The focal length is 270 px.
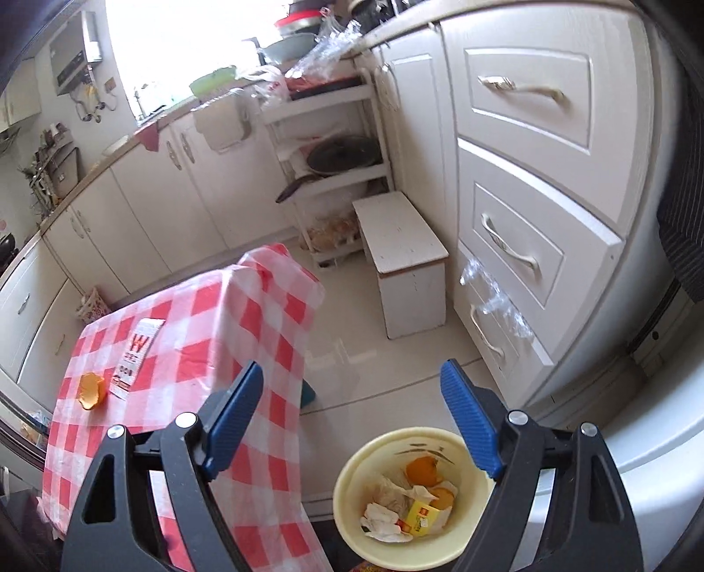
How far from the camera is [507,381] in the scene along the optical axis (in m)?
0.459

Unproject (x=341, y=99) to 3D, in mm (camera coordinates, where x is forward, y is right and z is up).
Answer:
(640, -31, 571)

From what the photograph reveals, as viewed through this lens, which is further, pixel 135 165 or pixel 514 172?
pixel 135 165

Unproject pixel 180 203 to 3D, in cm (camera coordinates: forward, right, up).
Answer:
(96.2, -74.6, 40.1)

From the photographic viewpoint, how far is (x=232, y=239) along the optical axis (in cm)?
114.7

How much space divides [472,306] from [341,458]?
462mm

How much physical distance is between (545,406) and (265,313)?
0.685m

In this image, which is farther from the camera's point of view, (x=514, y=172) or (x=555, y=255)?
(x=514, y=172)

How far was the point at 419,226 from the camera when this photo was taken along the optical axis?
26.76 inches

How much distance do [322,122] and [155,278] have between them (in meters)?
1.143

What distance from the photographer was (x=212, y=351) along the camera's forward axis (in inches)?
11.72

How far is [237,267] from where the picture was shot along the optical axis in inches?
16.97

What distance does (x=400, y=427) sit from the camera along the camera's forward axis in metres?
0.584

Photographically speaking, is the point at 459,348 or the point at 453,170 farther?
the point at 459,348

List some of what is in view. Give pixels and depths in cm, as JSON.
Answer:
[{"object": "crumpled white tissue", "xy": [378, 518], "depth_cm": 33.1}, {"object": "flat white wrapper", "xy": [133, 354], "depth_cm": 32.1}, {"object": "small yellow carton", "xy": [423, 511], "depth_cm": 32.2}]

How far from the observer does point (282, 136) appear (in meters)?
0.860

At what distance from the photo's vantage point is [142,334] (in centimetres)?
35.0

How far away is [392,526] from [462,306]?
50.5cm
